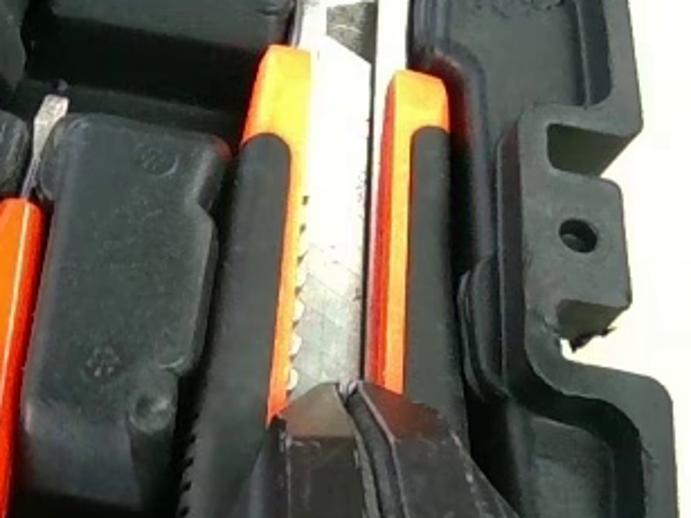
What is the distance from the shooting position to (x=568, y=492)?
101 millimetres

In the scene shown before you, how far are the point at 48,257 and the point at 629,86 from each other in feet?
0.269

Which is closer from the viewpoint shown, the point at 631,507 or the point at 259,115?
the point at 631,507

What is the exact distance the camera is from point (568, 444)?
0.339ft

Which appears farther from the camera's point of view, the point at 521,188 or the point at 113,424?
the point at 521,188

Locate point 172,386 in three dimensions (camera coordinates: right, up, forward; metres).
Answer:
(-0.020, -0.014, 0.099)

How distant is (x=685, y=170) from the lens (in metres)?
0.154

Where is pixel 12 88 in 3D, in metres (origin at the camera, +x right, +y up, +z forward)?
(-0.048, 0.024, 0.128)

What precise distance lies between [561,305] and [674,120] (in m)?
0.066

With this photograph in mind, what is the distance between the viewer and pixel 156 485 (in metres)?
0.096

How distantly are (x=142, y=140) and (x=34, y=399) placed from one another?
0.038 meters

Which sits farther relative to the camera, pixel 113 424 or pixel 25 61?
pixel 25 61

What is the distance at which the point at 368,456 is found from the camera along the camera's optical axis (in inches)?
3.39

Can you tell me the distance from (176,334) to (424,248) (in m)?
0.035

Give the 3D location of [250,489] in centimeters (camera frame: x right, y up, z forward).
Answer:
(-0.9, -2.1, 8.0)

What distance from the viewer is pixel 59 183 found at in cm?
11.1

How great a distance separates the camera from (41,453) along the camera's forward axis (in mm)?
94

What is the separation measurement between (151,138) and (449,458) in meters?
0.058

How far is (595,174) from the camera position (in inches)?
5.07

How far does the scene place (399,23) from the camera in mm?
144

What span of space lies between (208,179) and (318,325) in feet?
0.077
